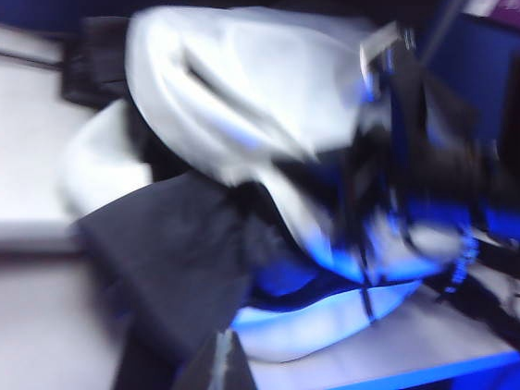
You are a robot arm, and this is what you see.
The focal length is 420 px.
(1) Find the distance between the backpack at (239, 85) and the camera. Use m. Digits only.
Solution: 0.306
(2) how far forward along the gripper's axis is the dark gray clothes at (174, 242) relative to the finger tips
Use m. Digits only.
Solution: 0.146
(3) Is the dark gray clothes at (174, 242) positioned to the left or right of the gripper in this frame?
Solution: left
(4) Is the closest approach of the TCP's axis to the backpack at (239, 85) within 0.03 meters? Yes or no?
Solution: yes
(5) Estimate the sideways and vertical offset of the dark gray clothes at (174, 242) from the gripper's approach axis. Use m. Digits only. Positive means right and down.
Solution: [-0.049, 0.091]
